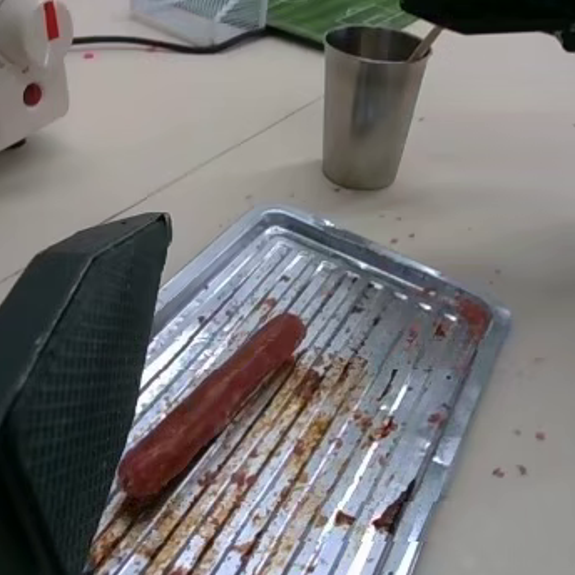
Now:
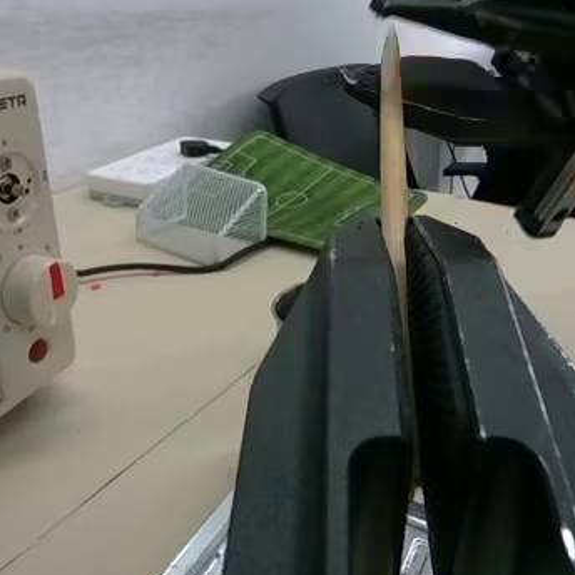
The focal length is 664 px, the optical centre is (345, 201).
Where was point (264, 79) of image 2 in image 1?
out of view
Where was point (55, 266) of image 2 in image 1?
[50, 4]
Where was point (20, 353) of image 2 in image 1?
[14, 93]
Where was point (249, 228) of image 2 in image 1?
[248, 14]
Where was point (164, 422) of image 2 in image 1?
[156, 179]
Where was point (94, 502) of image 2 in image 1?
hidden
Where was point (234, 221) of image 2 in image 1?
[233, 3]
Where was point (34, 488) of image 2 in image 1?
[30, 223]
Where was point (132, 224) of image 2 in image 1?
[126, 2]
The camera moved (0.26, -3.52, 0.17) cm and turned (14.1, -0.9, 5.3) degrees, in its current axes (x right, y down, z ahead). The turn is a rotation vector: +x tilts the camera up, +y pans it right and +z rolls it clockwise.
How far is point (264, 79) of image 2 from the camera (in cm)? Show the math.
Match in image 1: out of view, so can't triangulate
Depth ~ 96.4 cm
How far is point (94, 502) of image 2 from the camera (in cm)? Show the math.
Match in image 1: hidden, so can't triangulate
Depth ~ 31.8 cm
